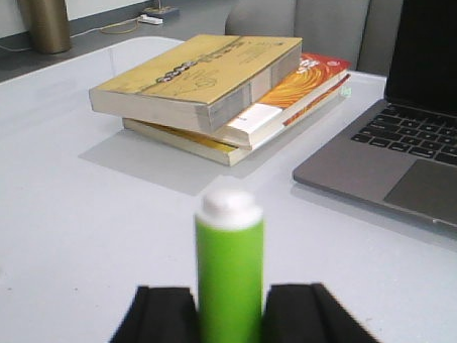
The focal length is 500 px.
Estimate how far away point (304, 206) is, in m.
0.416
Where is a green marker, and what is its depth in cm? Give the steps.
Position in the image: (228, 219)
Endpoints: (199, 314), (260, 314)
Apparent size = 260 - 199 = 61 px
Actual size ≈ 1.3 cm
Distance from the camera = focal length * actual size / apparent size = 500 * 1.3 / 61 = 10.7 cm
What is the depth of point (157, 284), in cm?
34.9
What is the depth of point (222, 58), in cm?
53.7
